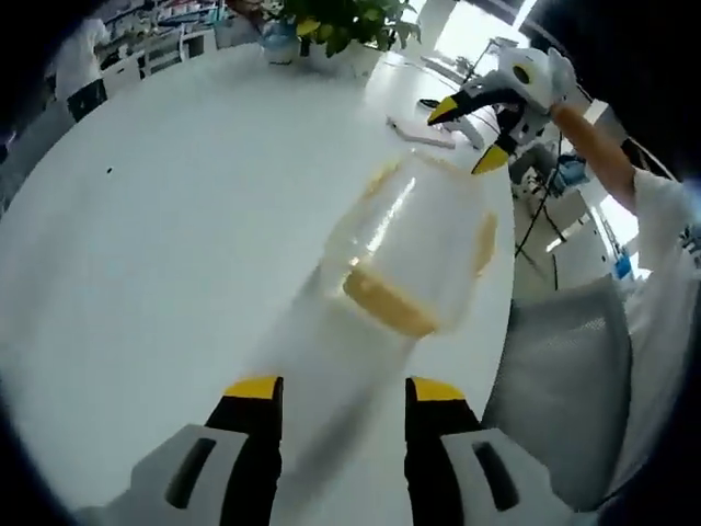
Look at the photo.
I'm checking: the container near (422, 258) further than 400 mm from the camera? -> No
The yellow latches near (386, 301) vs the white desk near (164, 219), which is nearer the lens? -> Going with the yellow latches.
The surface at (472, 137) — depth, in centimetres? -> 45.0 cm.
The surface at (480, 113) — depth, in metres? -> The surface at (480, 113) sits about 0.746 m away.
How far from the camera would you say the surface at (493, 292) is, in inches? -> 10.2 in from the camera.
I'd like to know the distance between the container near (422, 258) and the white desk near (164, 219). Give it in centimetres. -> ~27.9 cm
